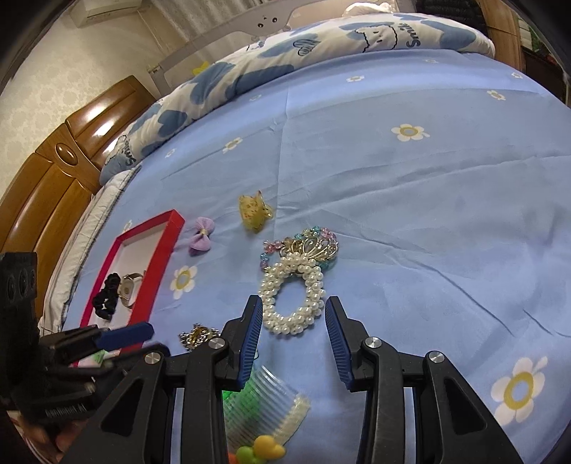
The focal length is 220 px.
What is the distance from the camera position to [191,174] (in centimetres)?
40.8

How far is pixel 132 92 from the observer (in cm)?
101.1

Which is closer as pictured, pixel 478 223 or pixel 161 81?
pixel 478 223

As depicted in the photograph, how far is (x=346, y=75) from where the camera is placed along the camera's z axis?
446mm

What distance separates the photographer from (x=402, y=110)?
0.269 m

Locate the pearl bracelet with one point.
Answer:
[292,296]

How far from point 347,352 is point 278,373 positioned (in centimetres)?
8.1

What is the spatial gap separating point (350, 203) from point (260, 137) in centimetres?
25.7

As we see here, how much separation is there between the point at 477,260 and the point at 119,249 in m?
0.561

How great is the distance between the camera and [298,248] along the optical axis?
18.9 centimetres

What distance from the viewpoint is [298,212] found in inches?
8.88

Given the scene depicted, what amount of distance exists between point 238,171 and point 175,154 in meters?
0.398

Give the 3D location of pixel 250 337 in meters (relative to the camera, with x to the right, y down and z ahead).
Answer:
(-0.018, 0.042, 0.092)

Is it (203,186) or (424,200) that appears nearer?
(424,200)

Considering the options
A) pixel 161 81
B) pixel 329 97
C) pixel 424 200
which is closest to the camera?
pixel 424 200

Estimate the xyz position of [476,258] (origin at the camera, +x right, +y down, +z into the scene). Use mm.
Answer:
(142, 10, 122)

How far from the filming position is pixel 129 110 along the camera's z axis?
3.294 ft

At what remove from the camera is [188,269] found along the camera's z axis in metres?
0.244
